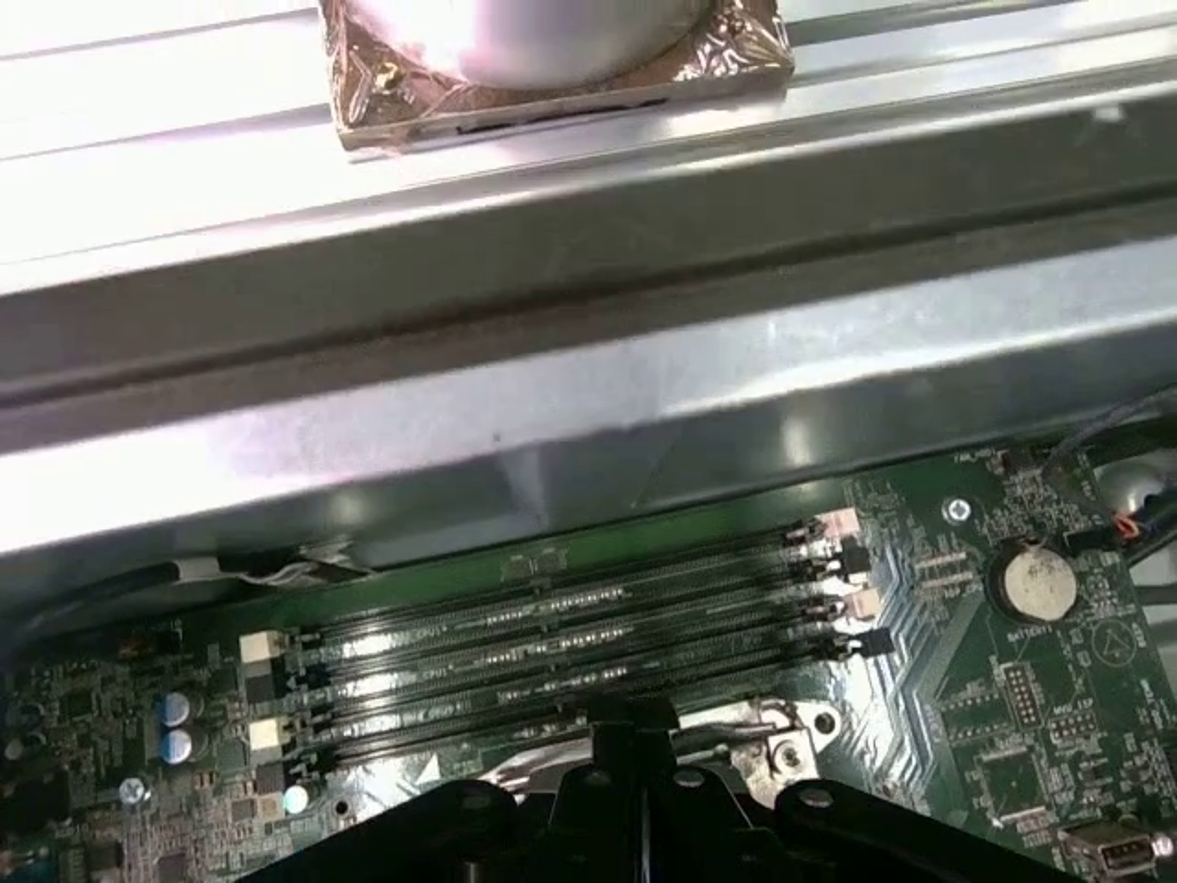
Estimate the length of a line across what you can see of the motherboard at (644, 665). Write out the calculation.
Actual span: about 31.0 cm
Endpoints: (12, 668), (1158, 663)
Apparent span = sqrt((1158 - 12)^2 + (668 - 663)^2) = 1146 px
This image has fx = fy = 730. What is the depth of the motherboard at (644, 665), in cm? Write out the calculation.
Distance from the camera = focal length * actual span / apparent span = 730 * 31.0 / 1146 = 19.7 cm
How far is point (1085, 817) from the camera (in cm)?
19.1
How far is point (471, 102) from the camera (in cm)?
24.6
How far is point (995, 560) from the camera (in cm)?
20.3
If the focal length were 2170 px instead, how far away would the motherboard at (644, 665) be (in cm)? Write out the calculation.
Distance from the camera = focal length * actual span / apparent span = 2170 * 31.0 / 1146 = 58.7 cm
